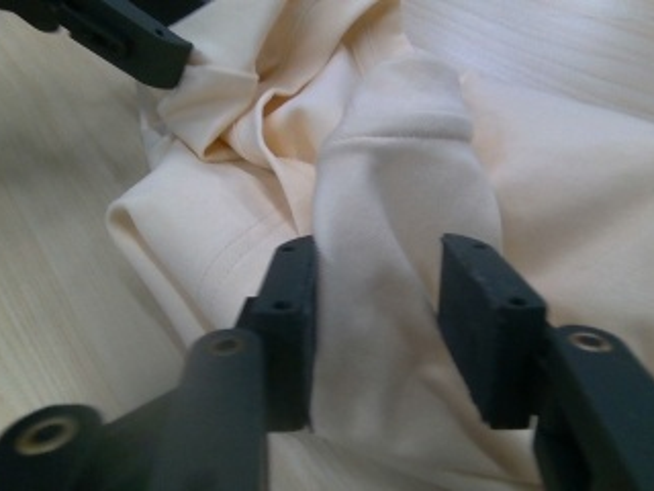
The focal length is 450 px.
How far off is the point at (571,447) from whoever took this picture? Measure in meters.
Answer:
approx. 0.063 m
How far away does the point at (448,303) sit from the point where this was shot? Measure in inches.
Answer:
approx. 3.5 in
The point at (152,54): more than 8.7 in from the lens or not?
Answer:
no
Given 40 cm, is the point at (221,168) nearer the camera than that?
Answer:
yes
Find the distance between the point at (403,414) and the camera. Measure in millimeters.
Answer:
approx. 92 mm
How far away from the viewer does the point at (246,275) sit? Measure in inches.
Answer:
approx. 4.9 in
